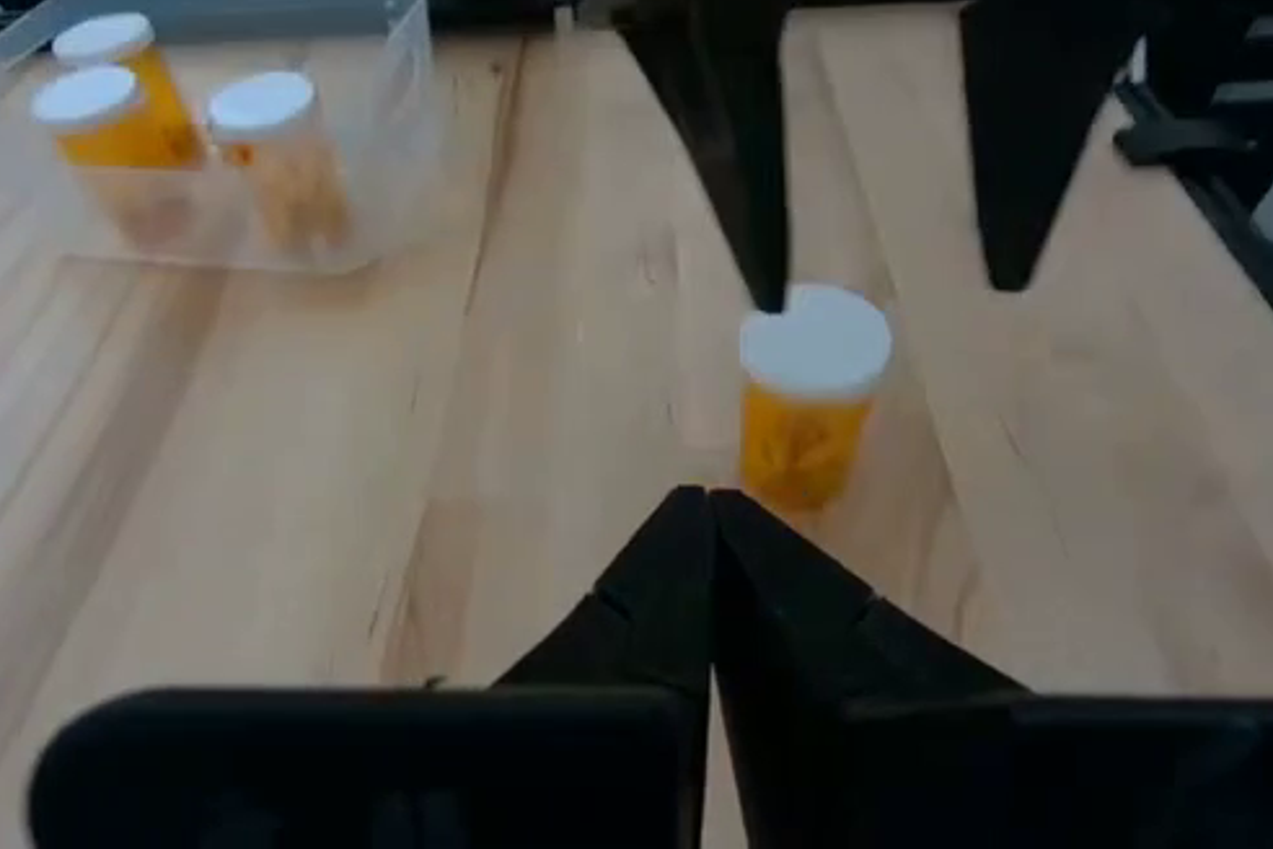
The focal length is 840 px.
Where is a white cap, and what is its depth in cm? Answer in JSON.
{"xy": [818, 345], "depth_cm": 25.0}
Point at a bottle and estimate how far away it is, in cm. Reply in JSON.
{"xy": [265, 107], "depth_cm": 35.8}
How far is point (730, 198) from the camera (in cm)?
18.1
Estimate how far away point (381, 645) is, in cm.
26.9
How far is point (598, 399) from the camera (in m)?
0.336
